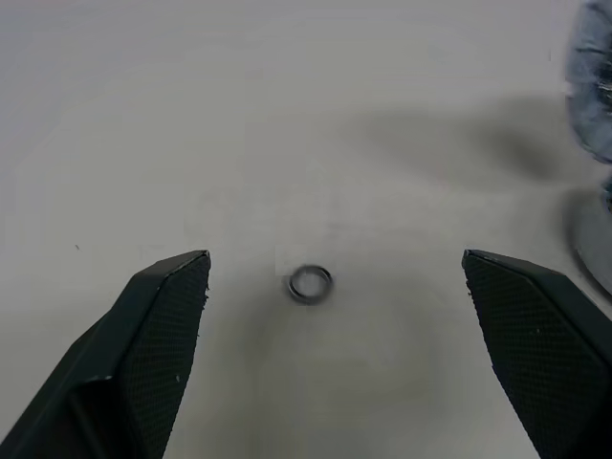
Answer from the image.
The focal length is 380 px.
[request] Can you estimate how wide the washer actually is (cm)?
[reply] Maybe 2.1 cm.
